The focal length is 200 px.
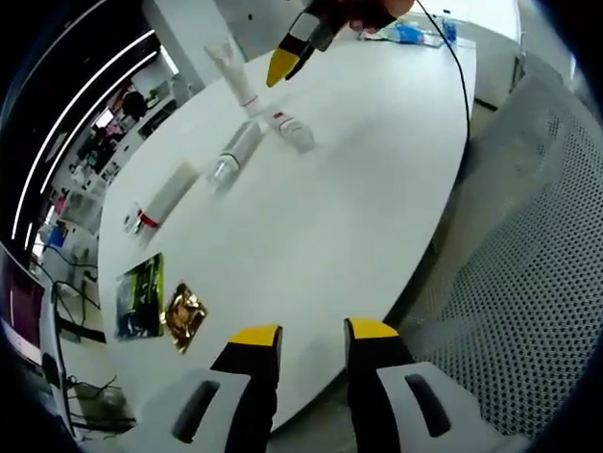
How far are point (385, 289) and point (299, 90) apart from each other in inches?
16.35

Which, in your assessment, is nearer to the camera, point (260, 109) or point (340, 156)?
point (340, 156)

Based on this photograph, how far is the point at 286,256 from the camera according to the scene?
18.2cm

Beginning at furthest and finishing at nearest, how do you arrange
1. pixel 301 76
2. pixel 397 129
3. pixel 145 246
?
pixel 301 76 > pixel 145 246 > pixel 397 129

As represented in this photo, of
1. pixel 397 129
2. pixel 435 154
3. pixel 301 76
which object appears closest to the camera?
pixel 435 154

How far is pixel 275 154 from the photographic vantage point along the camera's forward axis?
26.5 cm

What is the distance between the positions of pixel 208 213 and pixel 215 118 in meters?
0.338

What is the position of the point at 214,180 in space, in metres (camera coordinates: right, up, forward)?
(-0.114, 0.061, 0.247)

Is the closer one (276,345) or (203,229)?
(276,345)

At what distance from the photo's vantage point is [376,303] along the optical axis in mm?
139

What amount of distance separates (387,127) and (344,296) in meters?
0.219

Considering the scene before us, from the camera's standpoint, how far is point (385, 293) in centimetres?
14.0

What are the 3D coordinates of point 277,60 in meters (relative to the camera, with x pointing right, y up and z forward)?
(-0.027, 0.176, 0.162)

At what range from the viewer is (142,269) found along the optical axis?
23.8 centimetres

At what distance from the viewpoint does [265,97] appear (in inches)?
15.90

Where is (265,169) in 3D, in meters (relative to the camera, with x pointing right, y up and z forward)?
(-0.046, 0.073, 0.253)

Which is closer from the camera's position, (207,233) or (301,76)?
(207,233)

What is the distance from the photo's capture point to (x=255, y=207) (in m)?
0.225

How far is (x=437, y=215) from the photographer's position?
15.5 centimetres

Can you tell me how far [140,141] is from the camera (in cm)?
149.5

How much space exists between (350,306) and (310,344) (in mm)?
43

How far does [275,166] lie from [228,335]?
20.0 centimetres

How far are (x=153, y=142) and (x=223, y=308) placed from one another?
0.807 m
